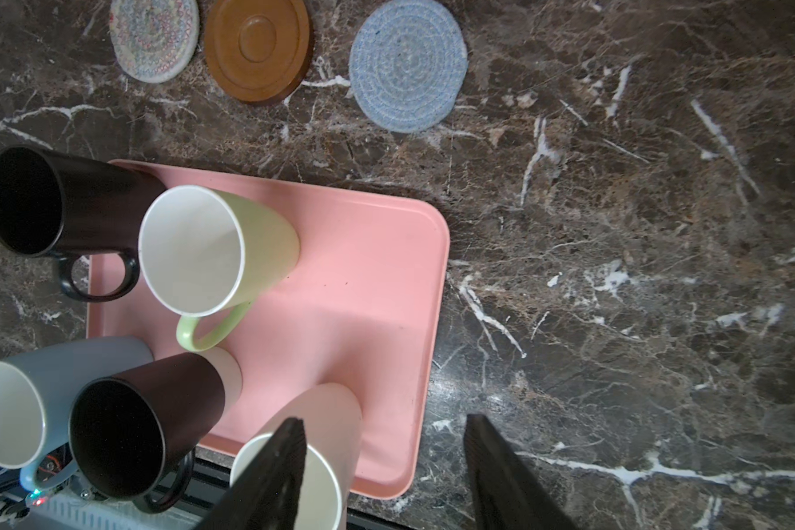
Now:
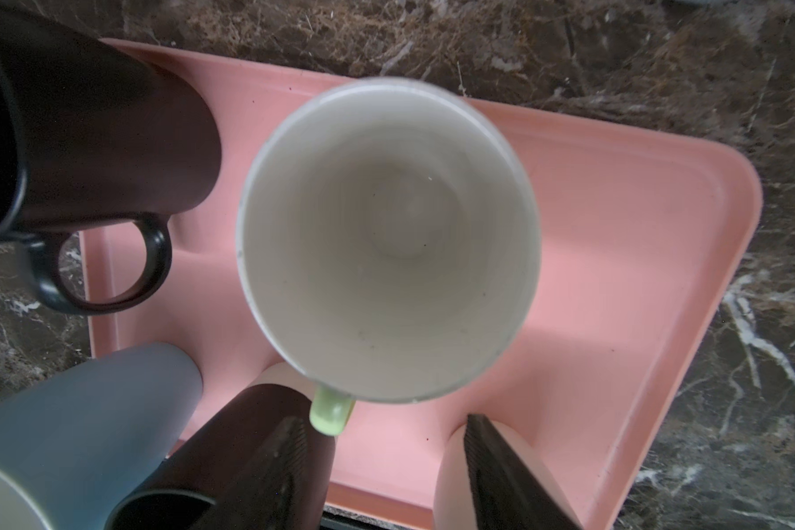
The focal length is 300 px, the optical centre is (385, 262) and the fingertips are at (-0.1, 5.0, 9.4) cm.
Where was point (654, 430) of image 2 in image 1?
[427, 381]
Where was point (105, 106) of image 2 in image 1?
[105, 195]
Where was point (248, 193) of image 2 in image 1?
[141, 235]
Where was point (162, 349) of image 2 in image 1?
[132, 339]
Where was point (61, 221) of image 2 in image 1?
[78, 248]
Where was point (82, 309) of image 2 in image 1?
[84, 298]
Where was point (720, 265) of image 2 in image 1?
[441, 267]
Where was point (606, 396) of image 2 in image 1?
[403, 362]
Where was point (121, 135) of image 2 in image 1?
[112, 207]
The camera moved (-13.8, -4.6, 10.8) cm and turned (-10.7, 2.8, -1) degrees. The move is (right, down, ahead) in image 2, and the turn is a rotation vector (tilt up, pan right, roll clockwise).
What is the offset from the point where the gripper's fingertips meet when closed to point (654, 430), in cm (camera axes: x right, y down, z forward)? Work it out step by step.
Same point in image 1: (427, 381)
Lens distortion: small
Without the rotation = (427, 381) rotated by (10.7, -2.8, 1) degrees = (409, 320)
Shift in x = 409 - 654 = -245 px
Pixels from centre = 409 - 385 = 24 px
Depth = (focal length * move right - pixels from centre * move ahead) / shift = (300 * (-13.8) - 24 * 10.8) / (-245) = (-4140 - 259.2) / (-245) = -4399.2 / (-245) = 18.0 cm
Right of the camera ~ 16.3 cm
Down from the camera ~ 9.5 cm
From the fingertips = (right, down, depth) - fingertips = (16.3, 9.5, 18.0) - (-0.1, 5.0, 9.4) = (16.4, 4.5, 8.6) cm
Between the fingers? no
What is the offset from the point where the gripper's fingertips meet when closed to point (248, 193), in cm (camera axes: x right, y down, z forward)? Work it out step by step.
Same point in image 1: (141, 235)
Lens distortion: small
Without the rotation = (141, 235) rotated by (10.7, -2.8, 1) degrees = (107, 170)
Shift in x = 107 - 248 = -141 px
Pixels from centre = 107 - 385 = -278 px
Depth = (focal length * move right - pixels from centre * move ahead) / shift = (300 * (-13.8) - (-278) * 10.8) / (-141) = (-4140 - (-3002.4)) / (-141) = -1137.6 / (-141) = 8.1 cm
Right of the camera = (x - centre x) * depth / focal length = (248 - 385) * 8.1 / 300 = -3.7 cm
Down from the camera = (y - centre y) * depth / focal length = (193 - 262) * 8.1 / 300 = -1.9 cm
From the fingertips = (right, down, depth) - fingertips = (-3.7, -1.9, 8.1) - (-0.1, 5.0, 9.4) = (-3.6, -6.9, -1.3) cm
Between the fingers? no
